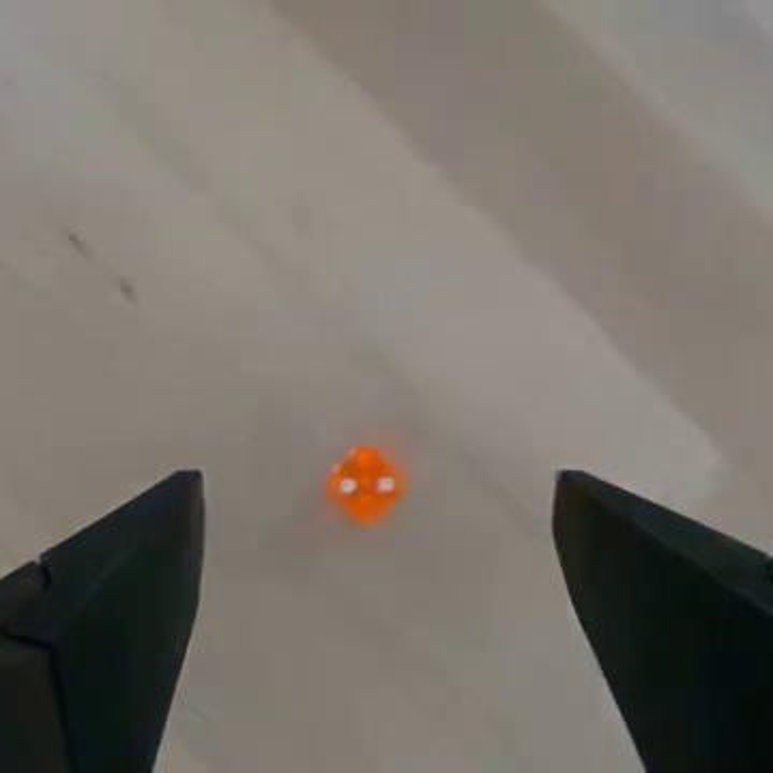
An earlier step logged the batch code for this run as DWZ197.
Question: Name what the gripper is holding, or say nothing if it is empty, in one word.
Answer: Nothing

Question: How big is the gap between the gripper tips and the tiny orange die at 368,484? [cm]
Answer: 5.9 centimeters from the fingertips.

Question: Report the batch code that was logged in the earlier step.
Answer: DWZ197

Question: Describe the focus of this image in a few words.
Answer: Soft and slightly blurry

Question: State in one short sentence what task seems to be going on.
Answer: The gripper seems to be lining up to pick up a small orange die.

